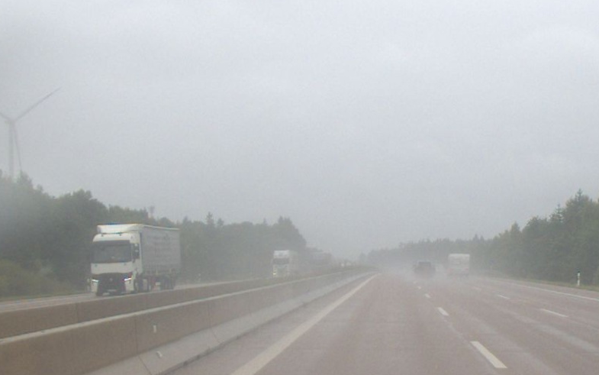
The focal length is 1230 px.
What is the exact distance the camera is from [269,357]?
19.5m

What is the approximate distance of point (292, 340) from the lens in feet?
79.0

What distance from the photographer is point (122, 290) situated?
73497mm

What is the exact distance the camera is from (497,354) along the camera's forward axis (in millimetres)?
20350

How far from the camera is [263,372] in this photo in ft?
56.5
